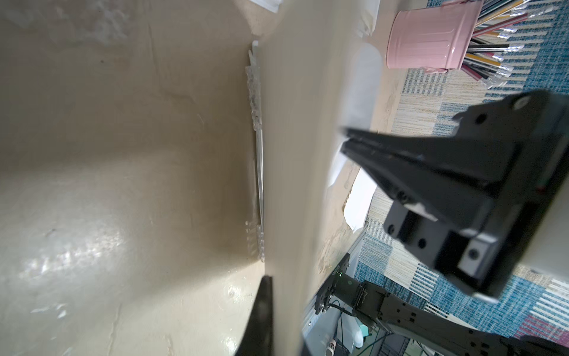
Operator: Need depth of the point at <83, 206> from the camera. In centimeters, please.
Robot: 9.6 cm
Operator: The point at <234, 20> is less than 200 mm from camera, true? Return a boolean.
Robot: true
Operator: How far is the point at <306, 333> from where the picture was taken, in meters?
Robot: 0.496 m
